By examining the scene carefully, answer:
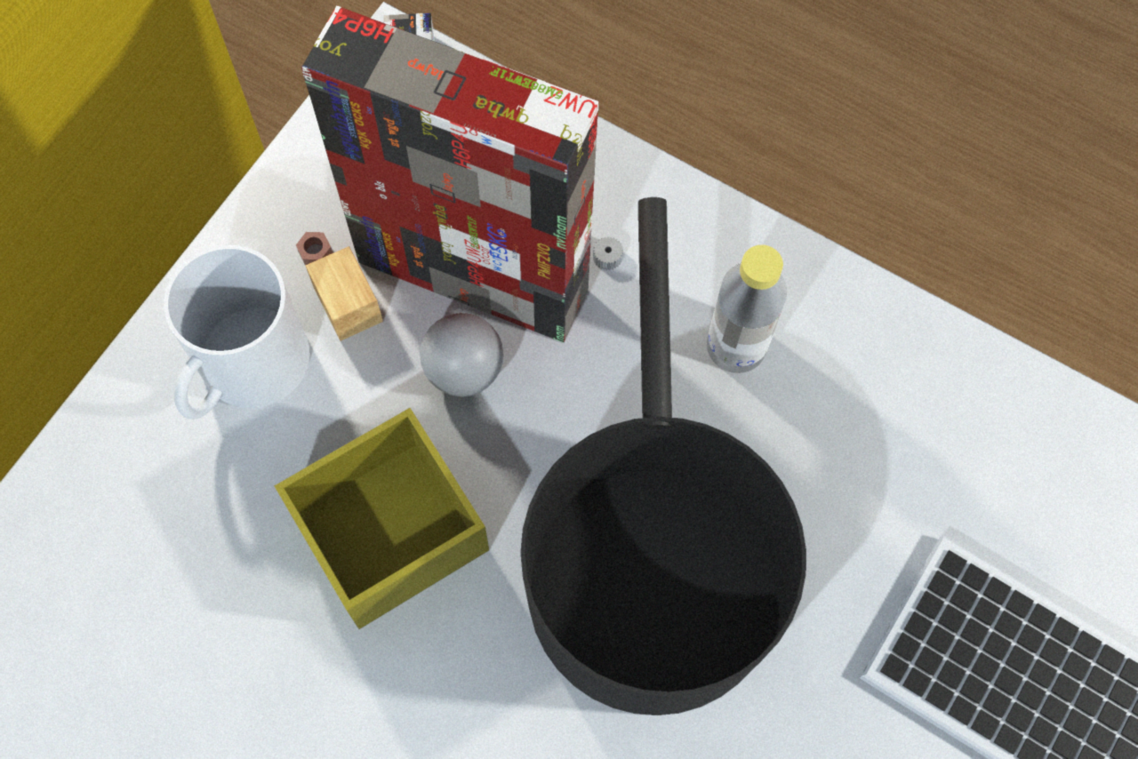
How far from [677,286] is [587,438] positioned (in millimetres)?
224

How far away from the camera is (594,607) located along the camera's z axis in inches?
42.41

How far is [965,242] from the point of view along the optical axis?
211.4cm

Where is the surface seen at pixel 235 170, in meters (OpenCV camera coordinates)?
(-0.421, -0.264, 1.769)

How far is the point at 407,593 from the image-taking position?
3.491 ft

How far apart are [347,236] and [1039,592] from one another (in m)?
0.633

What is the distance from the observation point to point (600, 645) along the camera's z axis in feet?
3.499

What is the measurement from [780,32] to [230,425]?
1402mm

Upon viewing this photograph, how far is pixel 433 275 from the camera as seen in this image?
114.2 cm

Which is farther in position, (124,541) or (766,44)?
(766,44)

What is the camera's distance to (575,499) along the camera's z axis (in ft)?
3.636

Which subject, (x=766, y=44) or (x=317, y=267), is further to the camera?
(x=766, y=44)

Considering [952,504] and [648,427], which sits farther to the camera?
[952,504]

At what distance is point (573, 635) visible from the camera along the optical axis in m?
1.069

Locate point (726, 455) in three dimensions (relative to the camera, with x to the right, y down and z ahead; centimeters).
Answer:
(11.7, 5.6, 104.0)

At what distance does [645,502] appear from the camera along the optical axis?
1.108m

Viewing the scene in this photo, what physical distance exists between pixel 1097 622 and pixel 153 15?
106.8 cm
